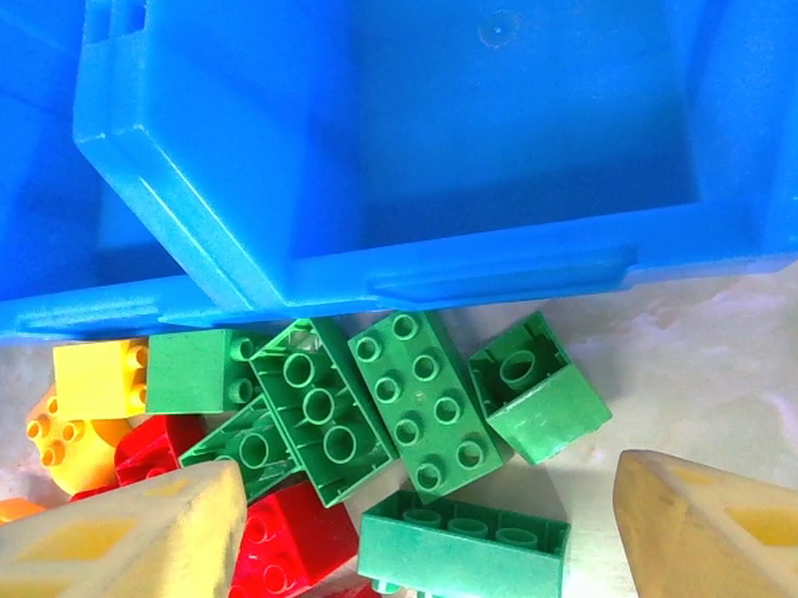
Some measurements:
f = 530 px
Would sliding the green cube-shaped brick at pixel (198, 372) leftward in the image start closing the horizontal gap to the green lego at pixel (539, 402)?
no

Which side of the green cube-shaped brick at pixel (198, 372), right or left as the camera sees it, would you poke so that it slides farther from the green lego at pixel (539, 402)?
right

